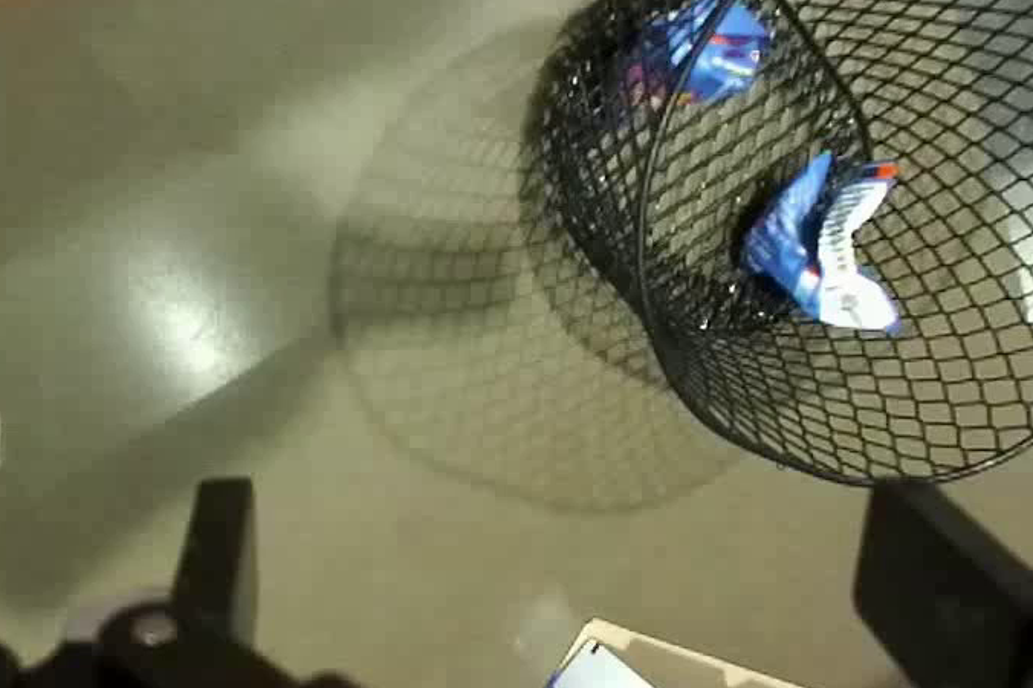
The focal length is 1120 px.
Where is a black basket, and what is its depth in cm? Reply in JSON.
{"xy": [977, 61], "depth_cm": 43.6}
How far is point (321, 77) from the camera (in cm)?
36.7
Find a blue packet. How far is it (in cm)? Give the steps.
Pixel: (799, 248)
Opposite edges: (819, 153), (819, 320)
Size in the image = 320 − 153 = 167 px
Actual size ≈ 6.1 cm
Distance from the camera = focal length × actual size ÷ size in the image = 1120 × 6.1 ÷ 167 = 40.9 cm
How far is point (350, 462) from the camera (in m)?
0.42
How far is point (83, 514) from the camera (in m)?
0.39
